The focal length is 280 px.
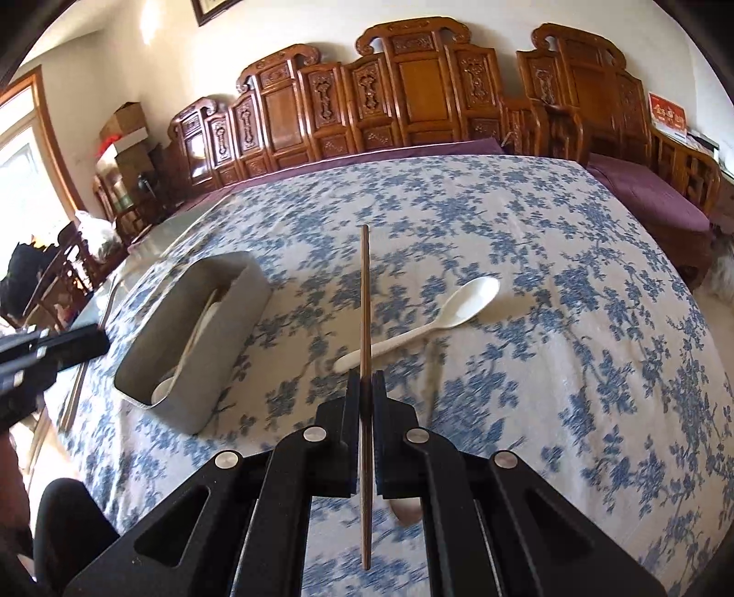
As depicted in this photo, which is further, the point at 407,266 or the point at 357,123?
the point at 357,123

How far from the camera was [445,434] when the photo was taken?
0.560 feet

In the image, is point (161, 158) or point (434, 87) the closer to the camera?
point (434, 87)

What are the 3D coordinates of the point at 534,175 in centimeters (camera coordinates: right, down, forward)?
(32.3, -25.6, 42.3)

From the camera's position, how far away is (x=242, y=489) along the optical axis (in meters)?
0.062

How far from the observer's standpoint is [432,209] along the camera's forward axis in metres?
0.385

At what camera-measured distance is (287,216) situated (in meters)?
0.486

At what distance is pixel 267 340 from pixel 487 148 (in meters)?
1.054

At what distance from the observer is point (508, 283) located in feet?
0.827

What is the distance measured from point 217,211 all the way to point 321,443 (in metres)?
0.780

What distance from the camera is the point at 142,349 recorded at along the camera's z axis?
249mm

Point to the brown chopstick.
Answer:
[365, 294]

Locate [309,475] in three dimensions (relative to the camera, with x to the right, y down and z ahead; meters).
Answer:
(-0.015, 0.045, 0.066)

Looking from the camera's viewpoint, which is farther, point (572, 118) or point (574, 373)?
point (572, 118)

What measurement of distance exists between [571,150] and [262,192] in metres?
0.901

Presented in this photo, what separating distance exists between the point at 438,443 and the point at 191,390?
0.683ft

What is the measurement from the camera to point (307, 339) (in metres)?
0.261

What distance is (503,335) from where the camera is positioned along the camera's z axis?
21.4 centimetres
